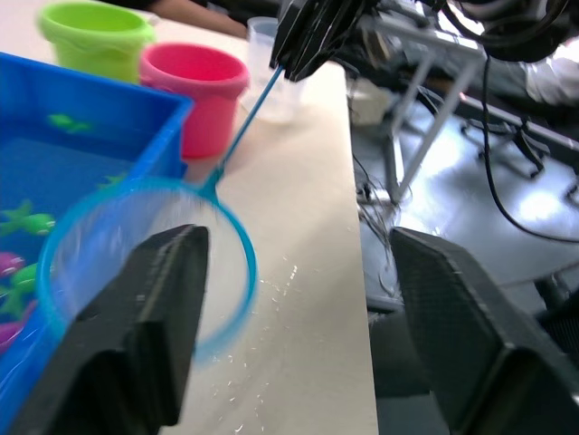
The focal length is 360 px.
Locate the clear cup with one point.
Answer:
[264,41]

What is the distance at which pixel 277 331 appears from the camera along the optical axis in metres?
0.25

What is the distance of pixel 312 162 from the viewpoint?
442mm

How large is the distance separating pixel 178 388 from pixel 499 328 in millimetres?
57

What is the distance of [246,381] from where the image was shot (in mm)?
224

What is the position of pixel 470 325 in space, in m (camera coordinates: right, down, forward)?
(0.032, 0.019, 0.061)

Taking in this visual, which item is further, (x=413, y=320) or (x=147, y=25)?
(x=147, y=25)

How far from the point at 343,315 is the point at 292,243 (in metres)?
0.08

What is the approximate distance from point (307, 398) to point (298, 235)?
0.489 ft

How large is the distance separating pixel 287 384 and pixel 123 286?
19.3 cm

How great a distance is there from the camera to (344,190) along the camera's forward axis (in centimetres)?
41.0

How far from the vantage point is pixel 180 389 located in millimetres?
67

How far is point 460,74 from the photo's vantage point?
125.7 cm

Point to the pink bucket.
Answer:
[204,91]

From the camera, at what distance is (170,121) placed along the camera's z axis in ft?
0.94

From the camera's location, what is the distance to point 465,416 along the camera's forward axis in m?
0.07

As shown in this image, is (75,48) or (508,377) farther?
(75,48)

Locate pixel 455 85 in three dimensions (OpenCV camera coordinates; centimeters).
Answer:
(61.4, -48.1, 128.7)

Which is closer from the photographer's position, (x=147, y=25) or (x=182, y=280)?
(x=182, y=280)
